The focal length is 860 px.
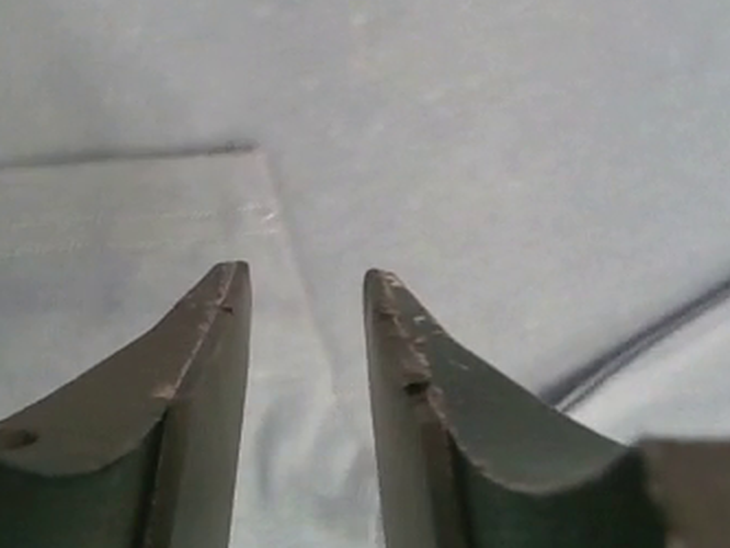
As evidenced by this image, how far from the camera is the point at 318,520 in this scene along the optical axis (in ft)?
0.77

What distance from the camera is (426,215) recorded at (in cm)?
23.5

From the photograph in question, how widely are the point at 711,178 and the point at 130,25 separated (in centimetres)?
18.0

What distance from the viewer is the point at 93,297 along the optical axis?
0.678ft

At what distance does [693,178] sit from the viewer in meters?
0.27

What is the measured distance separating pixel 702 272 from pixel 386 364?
7.36 inches

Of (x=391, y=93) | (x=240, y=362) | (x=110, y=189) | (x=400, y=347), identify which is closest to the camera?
(x=400, y=347)

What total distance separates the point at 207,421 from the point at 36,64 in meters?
0.14

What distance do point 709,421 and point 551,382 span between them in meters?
0.06

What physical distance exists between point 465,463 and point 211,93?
0.16 metres

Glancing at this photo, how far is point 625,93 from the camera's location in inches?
9.98

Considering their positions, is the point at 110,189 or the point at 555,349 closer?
the point at 110,189

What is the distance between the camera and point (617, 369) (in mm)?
262

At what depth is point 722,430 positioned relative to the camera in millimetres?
278

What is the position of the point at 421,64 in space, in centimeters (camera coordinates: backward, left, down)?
(-23.0, -1.6, -5.7)

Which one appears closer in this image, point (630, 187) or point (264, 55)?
point (264, 55)

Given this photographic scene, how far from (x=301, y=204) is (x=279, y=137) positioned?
19mm

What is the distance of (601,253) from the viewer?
0.841 ft

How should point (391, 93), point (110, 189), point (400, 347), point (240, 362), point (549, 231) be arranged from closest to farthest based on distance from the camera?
1. point (400, 347)
2. point (240, 362)
3. point (110, 189)
4. point (391, 93)
5. point (549, 231)

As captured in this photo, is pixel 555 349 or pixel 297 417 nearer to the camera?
pixel 297 417

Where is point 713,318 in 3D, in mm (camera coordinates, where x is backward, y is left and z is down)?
(-273, -108, 13)

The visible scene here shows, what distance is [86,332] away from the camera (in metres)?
0.21

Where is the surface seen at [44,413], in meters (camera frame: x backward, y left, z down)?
(-0.084, 0.031, 0.014)
